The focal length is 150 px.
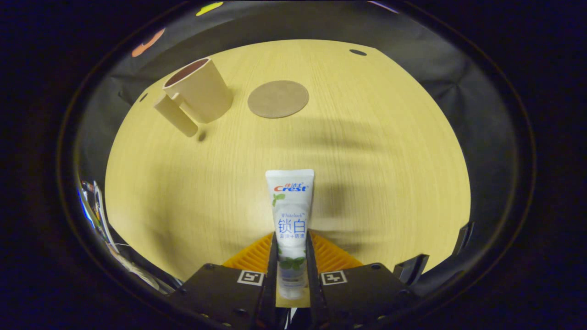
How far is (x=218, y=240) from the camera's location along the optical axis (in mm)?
137

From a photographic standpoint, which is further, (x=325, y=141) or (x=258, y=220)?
(x=325, y=141)

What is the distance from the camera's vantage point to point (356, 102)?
0.18 m

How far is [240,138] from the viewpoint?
172mm

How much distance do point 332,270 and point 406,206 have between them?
134 mm

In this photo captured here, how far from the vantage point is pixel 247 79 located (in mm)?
209

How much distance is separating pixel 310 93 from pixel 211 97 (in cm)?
14.1

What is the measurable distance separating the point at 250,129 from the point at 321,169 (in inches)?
4.12

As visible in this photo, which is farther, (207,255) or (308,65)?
(308,65)

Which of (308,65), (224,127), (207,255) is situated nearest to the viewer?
(207,255)

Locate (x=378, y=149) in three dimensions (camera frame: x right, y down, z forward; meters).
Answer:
(0.106, -0.030, 0.163)

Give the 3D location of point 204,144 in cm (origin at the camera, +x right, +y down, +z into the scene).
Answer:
(-12.1, -3.9, 17.2)

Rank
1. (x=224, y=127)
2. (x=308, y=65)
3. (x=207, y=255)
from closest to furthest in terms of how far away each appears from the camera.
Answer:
(x=207, y=255) < (x=224, y=127) < (x=308, y=65)

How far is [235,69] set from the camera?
224 millimetres

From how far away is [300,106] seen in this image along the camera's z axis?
0.18 meters

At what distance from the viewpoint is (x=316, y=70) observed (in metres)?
0.21

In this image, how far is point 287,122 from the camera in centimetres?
17.6

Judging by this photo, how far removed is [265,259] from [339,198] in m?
0.10

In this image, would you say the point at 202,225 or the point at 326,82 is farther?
the point at 326,82

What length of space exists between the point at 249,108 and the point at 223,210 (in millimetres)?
157

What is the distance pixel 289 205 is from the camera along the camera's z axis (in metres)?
0.13

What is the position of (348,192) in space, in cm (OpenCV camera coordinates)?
(5.9, 2.7, 15.0)

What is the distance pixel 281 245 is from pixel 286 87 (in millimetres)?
236
